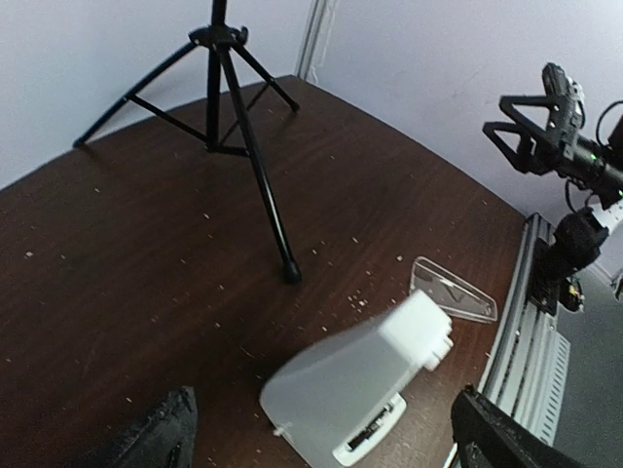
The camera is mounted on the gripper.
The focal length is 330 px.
farther of the surface at (130, 81) and the surface at (312, 291): the surface at (130, 81)
the surface at (183, 85) vs the surface at (99, 311) nearer: the surface at (99, 311)
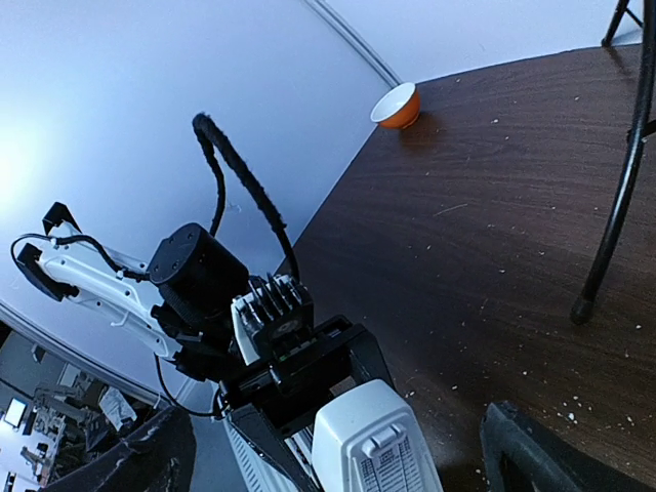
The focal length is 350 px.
farther of the surface at (383, 256) and the surface at (583, 224): the surface at (383, 256)
the surface at (558, 443) vs the surface at (358, 472) nearer: the surface at (558, 443)
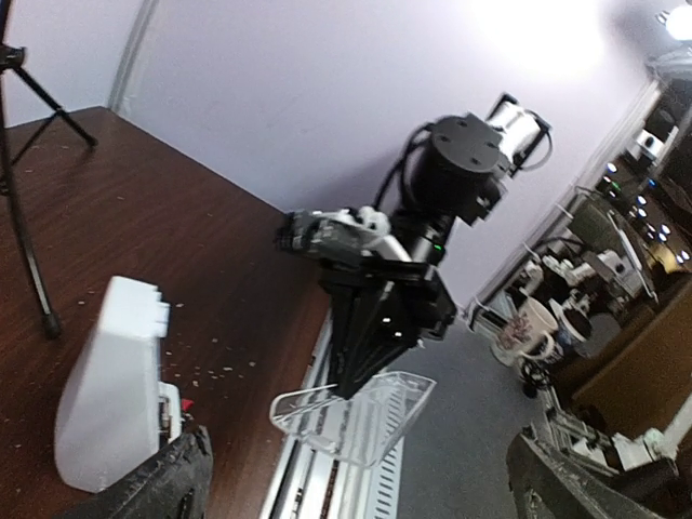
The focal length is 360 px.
farther of the surface at (294, 360) and the surface at (469, 252): the surface at (469, 252)
the surface at (244, 49) vs the surface at (475, 502) nearer: the surface at (475, 502)
